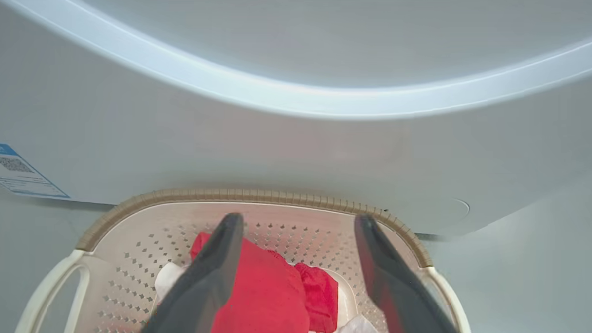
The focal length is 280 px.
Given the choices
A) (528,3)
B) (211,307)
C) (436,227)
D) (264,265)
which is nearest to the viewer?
(211,307)

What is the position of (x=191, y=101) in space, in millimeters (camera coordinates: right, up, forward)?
(-64, 39, 176)

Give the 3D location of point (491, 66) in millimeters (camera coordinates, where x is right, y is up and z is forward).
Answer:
(113, 58, 160)

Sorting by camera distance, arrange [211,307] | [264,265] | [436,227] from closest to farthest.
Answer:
[211,307] < [264,265] < [436,227]

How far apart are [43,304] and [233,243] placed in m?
0.157

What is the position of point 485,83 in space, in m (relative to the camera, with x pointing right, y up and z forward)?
(0.114, 0.050, 0.167)

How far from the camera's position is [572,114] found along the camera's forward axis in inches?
7.02

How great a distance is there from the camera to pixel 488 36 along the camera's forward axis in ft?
0.488

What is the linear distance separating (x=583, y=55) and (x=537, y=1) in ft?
0.139

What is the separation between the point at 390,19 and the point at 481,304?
1.232ft

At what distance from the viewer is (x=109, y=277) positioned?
0.216 meters

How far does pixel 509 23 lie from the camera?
0.467 feet

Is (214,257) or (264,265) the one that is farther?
(264,265)

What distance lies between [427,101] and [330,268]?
196 mm

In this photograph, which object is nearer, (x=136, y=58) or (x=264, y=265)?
(x=136, y=58)

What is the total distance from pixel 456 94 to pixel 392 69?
45 millimetres

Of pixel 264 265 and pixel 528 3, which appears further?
pixel 264 265

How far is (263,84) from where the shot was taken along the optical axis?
0.177m

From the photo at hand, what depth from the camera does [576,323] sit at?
357mm

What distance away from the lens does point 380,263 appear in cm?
7.8

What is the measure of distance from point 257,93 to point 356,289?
0.214 metres

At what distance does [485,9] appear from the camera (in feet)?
0.455

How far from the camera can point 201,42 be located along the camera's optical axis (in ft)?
0.527
